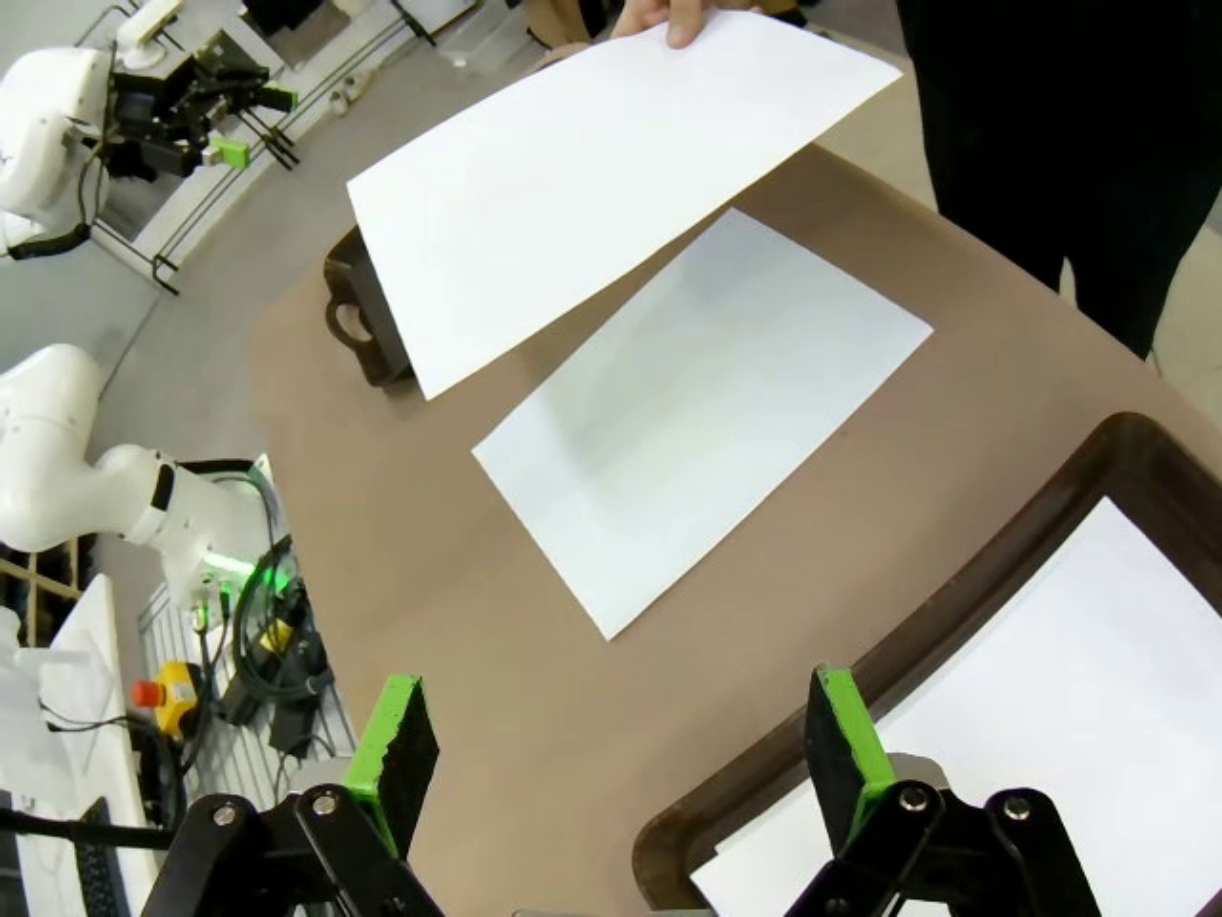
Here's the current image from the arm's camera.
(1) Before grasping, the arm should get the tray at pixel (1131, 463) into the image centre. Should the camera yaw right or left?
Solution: right
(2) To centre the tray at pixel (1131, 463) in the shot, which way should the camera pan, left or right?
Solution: right
